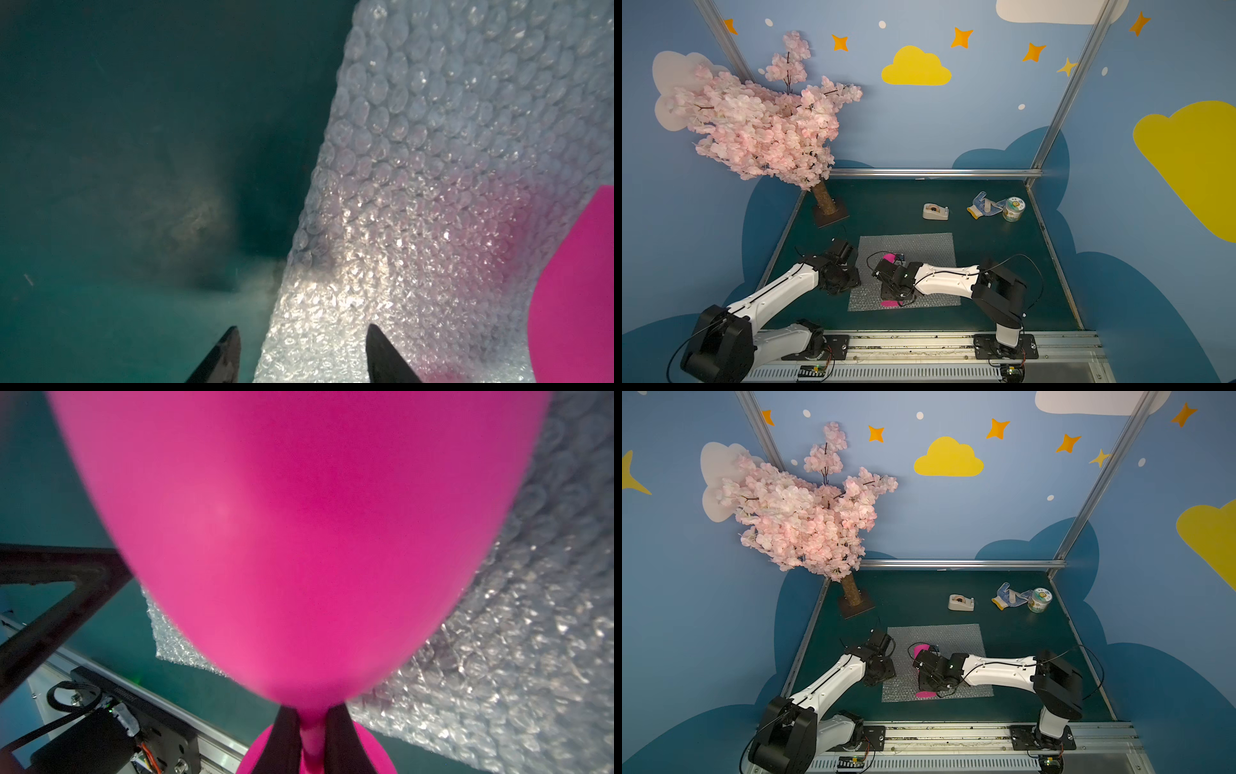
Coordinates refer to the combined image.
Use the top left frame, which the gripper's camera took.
Aiming the end effector at the bubble wrap near [432, 165] requires, in the camera image, a move up.
The lateral move that lines the hand up with the bubble wrap near [432, 165] is 6 centimetres to the right.
Ignoring sideways offset, the bubble wrap near [432, 165] is ahead of the fingertips along the gripper's axis by 3 centimetres.
